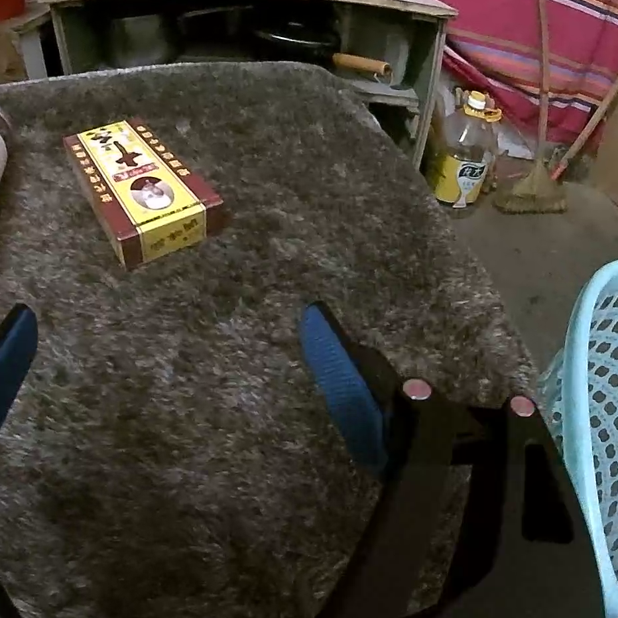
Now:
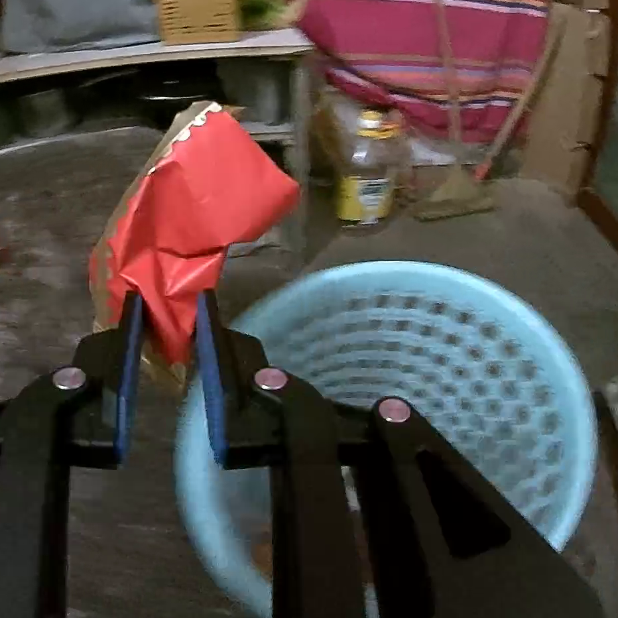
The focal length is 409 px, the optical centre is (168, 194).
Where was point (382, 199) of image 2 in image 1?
[476, 183]
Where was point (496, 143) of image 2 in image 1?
[574, 146]
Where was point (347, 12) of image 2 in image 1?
out of view
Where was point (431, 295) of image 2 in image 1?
out of view
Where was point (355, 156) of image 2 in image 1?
[456, 134]
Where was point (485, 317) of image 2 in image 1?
out of view
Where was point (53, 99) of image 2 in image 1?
[153, 26]
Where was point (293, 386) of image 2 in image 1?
on the gripper
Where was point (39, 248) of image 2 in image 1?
[270, 208]
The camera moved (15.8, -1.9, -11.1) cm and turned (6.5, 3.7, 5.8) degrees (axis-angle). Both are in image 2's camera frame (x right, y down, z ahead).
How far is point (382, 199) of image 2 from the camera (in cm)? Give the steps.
Match in image 1: (476, 183)
Lens distortion: too large to triangulate
Depth by eye ~ 98.9 cm
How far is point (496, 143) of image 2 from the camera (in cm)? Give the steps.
Match in image 1: (574, 146)
Lens distortion: too large to triangulate
Depth by eye ~ 105.3 cm
